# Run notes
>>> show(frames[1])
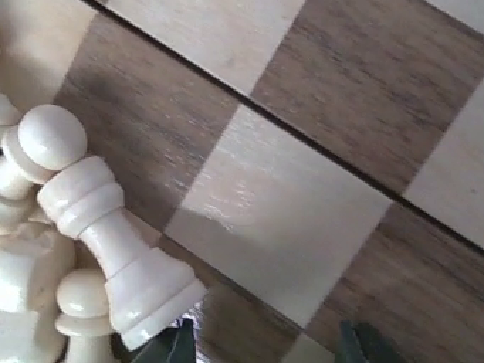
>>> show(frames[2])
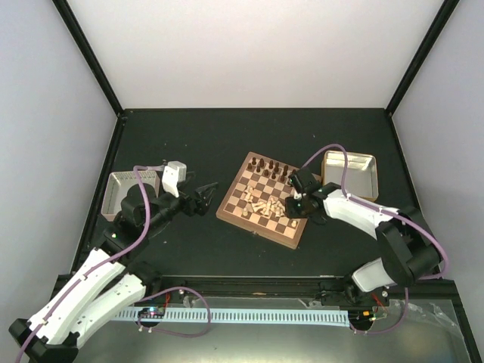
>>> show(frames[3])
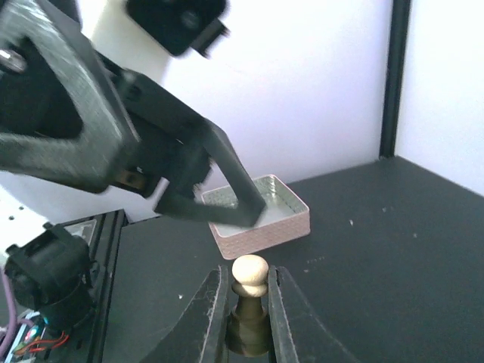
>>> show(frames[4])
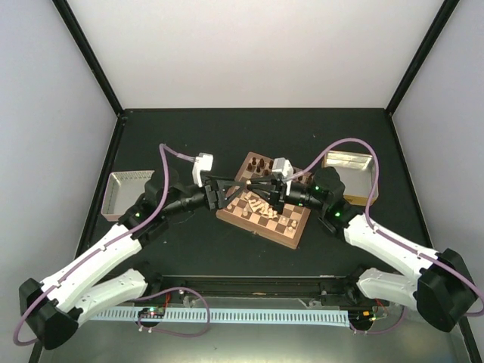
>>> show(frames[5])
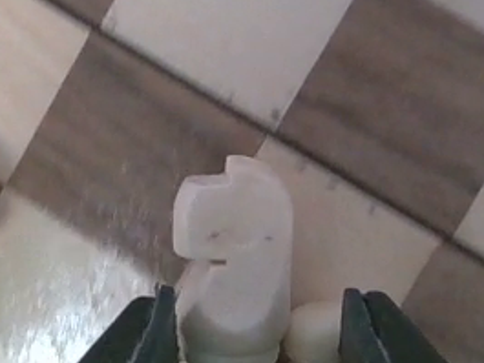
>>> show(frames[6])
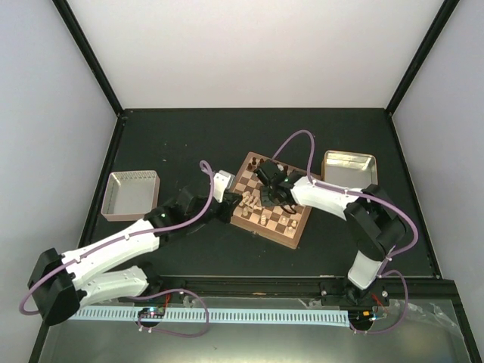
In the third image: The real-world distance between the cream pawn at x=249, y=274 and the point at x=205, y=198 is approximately 22.1 in.
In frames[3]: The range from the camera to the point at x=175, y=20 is 6.0 in.
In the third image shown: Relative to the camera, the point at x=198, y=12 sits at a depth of 6.1 in.
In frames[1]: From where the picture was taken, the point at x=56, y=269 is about 3.8 in away.
